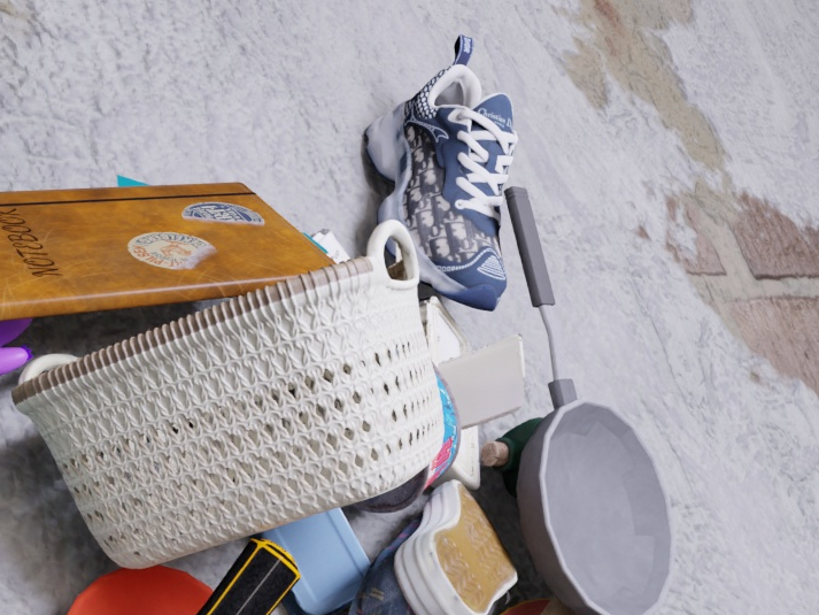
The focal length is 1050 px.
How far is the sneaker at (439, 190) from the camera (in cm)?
90.1
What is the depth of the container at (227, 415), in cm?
63.6
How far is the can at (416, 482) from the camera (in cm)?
75.7
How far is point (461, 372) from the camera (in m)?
0.765
